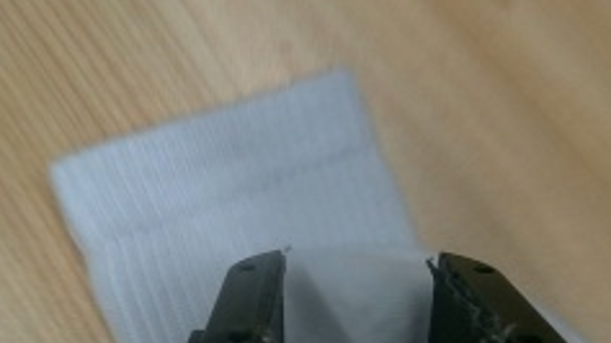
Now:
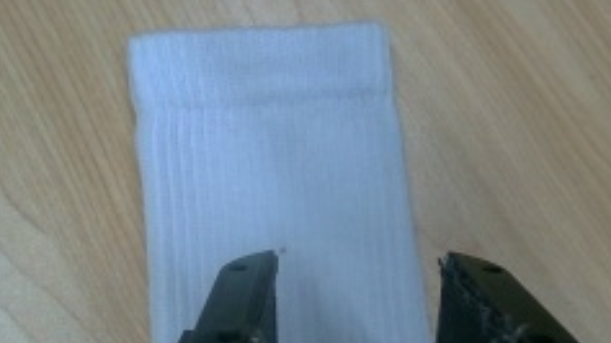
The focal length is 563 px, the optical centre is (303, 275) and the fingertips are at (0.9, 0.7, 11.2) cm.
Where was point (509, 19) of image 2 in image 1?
[540, 73]
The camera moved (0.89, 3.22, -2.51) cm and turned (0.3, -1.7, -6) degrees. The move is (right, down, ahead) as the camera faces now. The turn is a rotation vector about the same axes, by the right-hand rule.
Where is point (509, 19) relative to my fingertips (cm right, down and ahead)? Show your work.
Same point in image 1: (540, 73)
Lens distortion: small
With the camera's turn undone = (540, 73) rotated by (-0.3, 1.7, 6) degrees = (579, 101)
Shift in y = 101 - 19 = 82 px
Pixels from centre = 101 - 275 = -174 px
Depth = (focal length * move down - pixels from centre * move ahead) / shift = (563 * 3.22 - (-174) * (-2.51)) / 82 = (1812.86 - 436.74) / 82 = 1376.12 / 82 = 16.8 cm
Right of the camera = (x - centre x) * depth / focal length = (509 - 303) * 16.8 / 563 = 6.1 cm
Down from the camera = (y - centre y) * depth / focal length = (19 - 275) * 16.8 / 563 = -7.6 cm
Offset = (right, down, depth) - fingertips = (6.1, -7.6, 16.8) - (0.9, 0.7, 11.2) = (5.2, -8.3, 5.6) cm
Is that point where the fingertips would close? no
